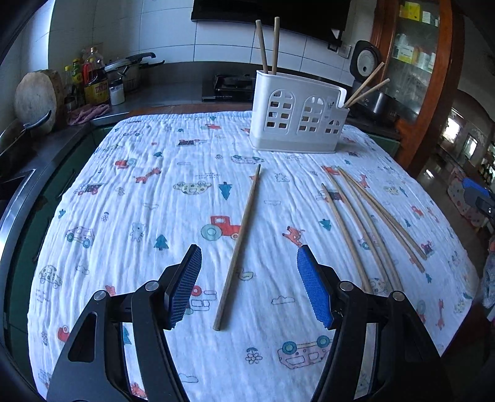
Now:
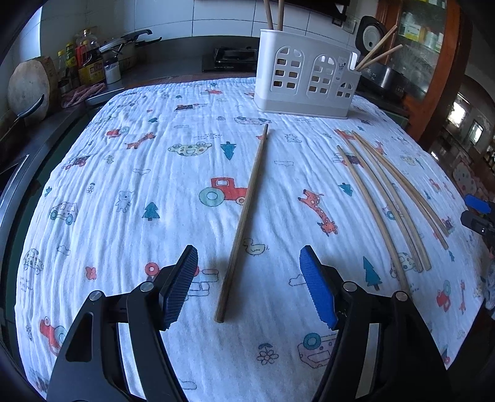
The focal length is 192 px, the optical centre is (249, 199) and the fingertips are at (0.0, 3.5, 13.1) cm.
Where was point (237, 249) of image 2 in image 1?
[231, 275]
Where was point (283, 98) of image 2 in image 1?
[275, 137]
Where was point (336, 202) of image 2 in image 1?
[315, 236]
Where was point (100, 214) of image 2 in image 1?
[116, 242]
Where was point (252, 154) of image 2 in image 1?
[246, 194]
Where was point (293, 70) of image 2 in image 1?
[285, 111]
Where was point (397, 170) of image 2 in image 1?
[378, 202]
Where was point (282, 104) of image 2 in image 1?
[275, 142]
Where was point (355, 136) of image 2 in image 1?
[340, 171]
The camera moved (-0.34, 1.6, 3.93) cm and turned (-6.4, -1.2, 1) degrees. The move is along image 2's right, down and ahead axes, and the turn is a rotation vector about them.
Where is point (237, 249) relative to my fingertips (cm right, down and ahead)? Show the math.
In image 1: (231, 275)
Lens distortion: small
Without the rotation = (231, 275) rotated by (6.4, 1.2, -1) degrees = (237, 251)
Disparity in y = 251 - 249 = 2 px, too small to triangulate
Depth by eye: about 13.6 cm
Right of the camera = (x - centre x) * depth / focal length = (237 - 249) * 13.6 / 192 = -0.8 cm
Down from the camera = (y - centre y) * depth / focal length = (249 - 199) * 13.6 / 192 = 3.5 cm
From the fingertips = (right, down, depth) - fingertips = (-0.8, 3.5, 13.6) - (0.0, 3.5, 13.1) = (-0.8, 0.0, 0.5) cm
Between the fingers? yes
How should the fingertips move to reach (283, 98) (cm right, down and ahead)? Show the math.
In image 1: (275, 137)
Lens distortion: too large to triangulate
Depth by eye: about 27.9 cm
Right of the camera: about 5.5 cm
Down from the camera: about -16.6 cm
From the fingertips = (right, down, depth) - fingertips = (5.5, -16.6, 27.9) - (0.0, 3.5, 13.1) = (5.5, -20.1, 14.8) cm
Between the fingers? no
